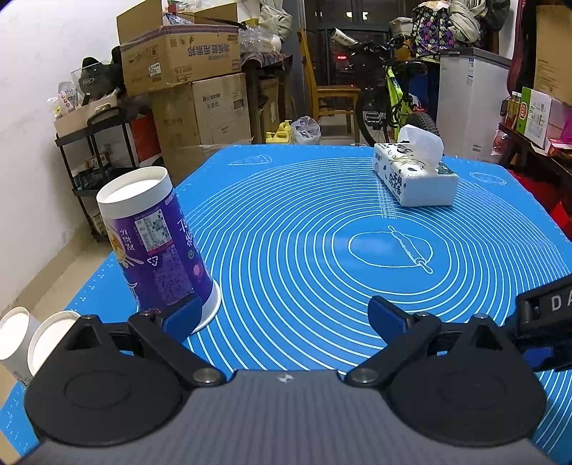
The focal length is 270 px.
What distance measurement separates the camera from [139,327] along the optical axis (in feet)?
0.254

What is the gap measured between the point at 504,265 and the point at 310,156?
15.50 inches

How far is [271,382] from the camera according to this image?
0.187ft

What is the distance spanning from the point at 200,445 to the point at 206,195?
394 mm

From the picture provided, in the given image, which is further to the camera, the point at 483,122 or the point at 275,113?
the point at 275,113

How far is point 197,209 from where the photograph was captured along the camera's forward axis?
36.7cm

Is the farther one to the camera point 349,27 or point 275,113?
point 349,27

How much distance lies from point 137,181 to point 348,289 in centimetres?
19.5

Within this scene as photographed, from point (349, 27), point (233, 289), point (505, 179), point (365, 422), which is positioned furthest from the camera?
point (349, 27)

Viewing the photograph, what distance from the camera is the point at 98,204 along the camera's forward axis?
14.4 centimetres

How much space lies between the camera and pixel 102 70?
72.3 cm

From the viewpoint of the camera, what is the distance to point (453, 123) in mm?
1326

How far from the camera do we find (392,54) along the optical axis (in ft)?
3.727

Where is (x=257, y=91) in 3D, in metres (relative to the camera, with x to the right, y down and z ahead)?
(-0.147, -0.720, 1.214)

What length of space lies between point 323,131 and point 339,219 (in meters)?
2.090

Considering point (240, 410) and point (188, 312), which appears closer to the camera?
point (240, 410)

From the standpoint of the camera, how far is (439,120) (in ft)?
5.136

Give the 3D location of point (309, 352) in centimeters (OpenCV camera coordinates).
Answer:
(1.8, 8.9, 18.6)

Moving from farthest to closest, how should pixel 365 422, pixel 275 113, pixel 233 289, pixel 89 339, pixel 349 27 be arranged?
1. pixel 349 27
2. pixel 275 113
3. pixel 233 289
4. pixel 89 339
5. pixel 365 422

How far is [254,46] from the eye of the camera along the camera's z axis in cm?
108.0

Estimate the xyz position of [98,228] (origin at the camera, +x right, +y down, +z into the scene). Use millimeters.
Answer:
(-889, -23, 1038)

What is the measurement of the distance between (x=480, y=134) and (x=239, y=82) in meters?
1.267

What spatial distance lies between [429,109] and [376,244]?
2051 millimetres
